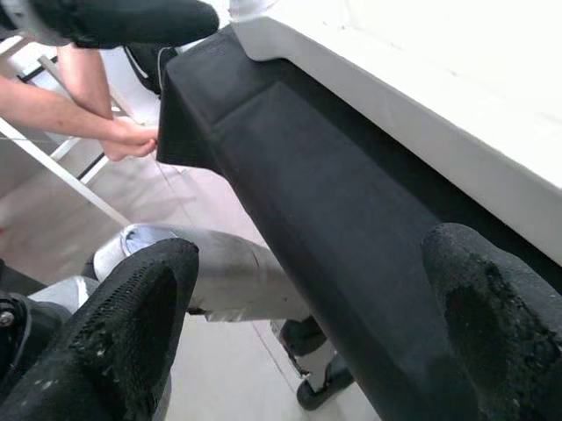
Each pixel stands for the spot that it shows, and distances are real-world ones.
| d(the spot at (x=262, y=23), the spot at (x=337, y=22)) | 0.05 meters |
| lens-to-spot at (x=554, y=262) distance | 0.13 meters |
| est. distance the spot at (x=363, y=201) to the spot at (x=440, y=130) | 0.05 meters |
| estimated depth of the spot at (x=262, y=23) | 0.24 meters |
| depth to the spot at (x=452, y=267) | 0.08 meters |
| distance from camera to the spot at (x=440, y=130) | 0.14 meters |
